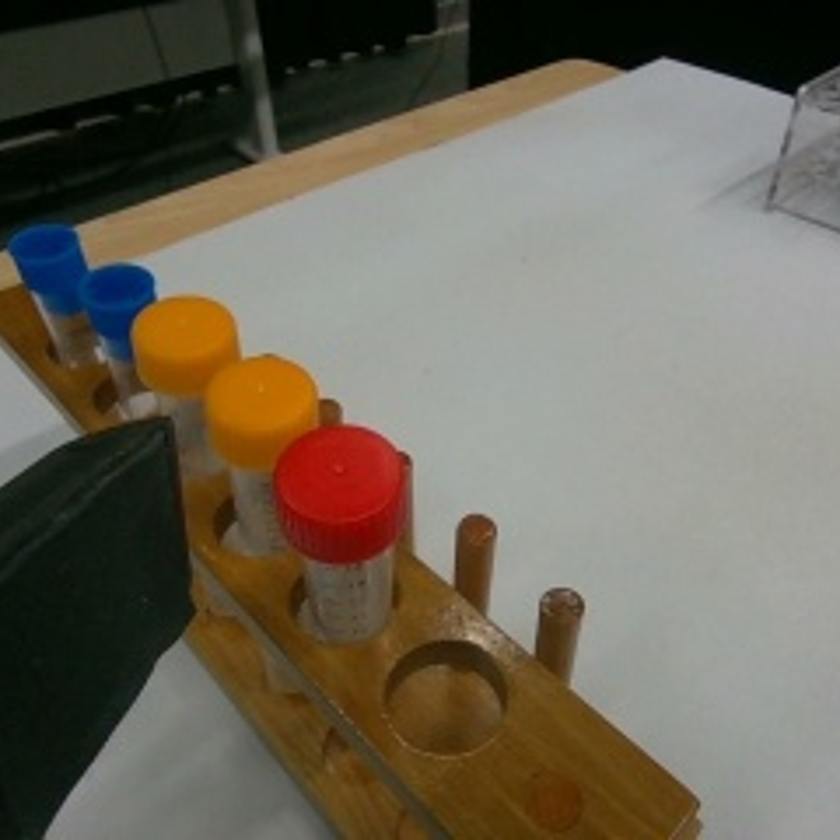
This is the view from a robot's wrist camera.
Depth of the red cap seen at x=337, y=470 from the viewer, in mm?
Maybe 118 millimeters.

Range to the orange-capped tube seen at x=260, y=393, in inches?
Estimated at 5.7 inches.

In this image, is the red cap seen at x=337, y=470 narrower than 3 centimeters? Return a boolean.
true

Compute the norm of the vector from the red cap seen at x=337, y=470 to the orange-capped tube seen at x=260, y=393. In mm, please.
About 34 millimeters apart.

